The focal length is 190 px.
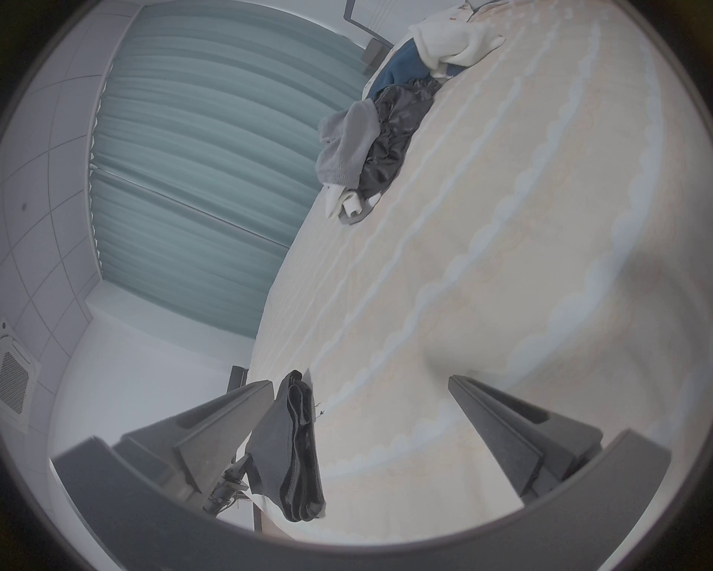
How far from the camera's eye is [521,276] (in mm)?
89

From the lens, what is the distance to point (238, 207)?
140.9cm

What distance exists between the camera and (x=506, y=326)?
3.50 inches

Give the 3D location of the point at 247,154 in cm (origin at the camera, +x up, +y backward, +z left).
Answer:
(98.5, -115.5, 82.3)

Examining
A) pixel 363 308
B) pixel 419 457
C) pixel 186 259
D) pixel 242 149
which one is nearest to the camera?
pixel 419 457

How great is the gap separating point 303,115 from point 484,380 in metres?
1.643

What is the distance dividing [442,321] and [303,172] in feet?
5.172

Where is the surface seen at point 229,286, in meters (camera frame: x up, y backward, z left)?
(-0.010, -1.916, 1.415)

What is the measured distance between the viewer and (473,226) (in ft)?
0.427

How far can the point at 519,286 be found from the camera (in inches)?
3.52

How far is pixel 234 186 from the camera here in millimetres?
1288

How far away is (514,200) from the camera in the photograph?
0.340ft

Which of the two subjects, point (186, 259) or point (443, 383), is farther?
point (186, 259)

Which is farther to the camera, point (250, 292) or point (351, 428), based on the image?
point (250, 292)

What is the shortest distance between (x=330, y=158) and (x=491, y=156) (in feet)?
0.765

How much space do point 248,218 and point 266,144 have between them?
2.089 ft

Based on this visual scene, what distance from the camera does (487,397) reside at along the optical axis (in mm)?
60

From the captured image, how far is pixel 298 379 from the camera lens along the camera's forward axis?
0.942ft

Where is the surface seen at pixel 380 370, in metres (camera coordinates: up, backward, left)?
(-0.075, -0.163, -0.022)

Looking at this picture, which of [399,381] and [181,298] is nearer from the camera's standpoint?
[399,381]

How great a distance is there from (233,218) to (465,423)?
1.907 metres

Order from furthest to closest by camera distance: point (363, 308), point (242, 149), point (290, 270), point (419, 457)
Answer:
point (242, 149) → point (290, 270) → point (363, 308) → point (419, 457)

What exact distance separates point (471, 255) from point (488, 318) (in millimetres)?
48
